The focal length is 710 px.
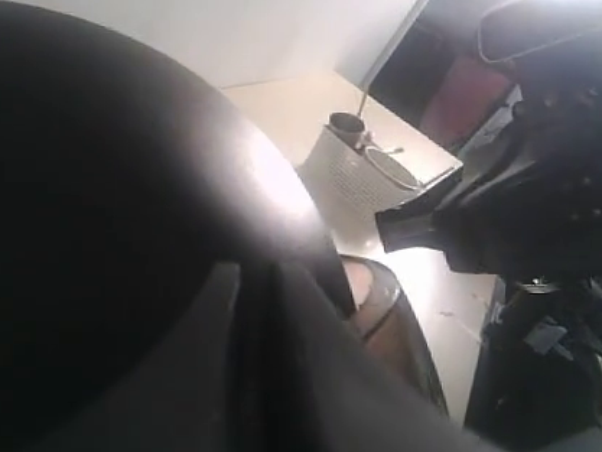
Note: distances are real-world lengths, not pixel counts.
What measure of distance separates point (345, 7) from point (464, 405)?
0.996 meters

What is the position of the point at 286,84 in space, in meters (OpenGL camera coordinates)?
(-0.032, 0.323, -1.600)

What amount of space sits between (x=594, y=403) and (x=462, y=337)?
0.351 m

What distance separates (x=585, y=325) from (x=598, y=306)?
0.154ft

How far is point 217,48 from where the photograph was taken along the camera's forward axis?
120.3 cm

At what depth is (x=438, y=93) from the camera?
149.30 inches

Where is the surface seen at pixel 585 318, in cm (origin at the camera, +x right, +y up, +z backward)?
(41.7, -13.3, -109.8)

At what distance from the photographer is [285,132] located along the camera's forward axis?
1347 millimetres

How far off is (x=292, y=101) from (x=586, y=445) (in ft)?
2.741

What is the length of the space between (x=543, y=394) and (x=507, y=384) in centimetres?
8.1

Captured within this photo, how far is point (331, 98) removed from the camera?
67.21 inches

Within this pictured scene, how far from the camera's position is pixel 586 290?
107.8 cm

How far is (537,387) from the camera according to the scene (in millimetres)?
1357

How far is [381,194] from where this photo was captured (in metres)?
1.212

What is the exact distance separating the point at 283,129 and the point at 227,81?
0.142 metres

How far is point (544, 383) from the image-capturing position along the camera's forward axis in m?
1.344

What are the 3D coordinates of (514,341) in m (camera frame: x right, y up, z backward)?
(0.325, -0.173, -1.136)

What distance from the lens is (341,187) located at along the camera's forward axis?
4.067 ft
